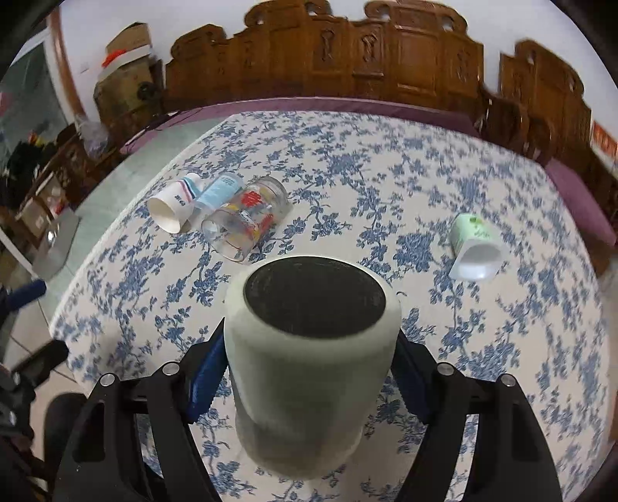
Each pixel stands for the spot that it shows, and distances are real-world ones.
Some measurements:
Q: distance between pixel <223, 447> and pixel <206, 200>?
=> Approx. 0.280 m
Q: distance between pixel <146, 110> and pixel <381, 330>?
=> Approx. 2.012 m
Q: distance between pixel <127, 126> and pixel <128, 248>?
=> Approx. 1.581 m
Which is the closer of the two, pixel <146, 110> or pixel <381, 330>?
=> Pixel <381, 330>
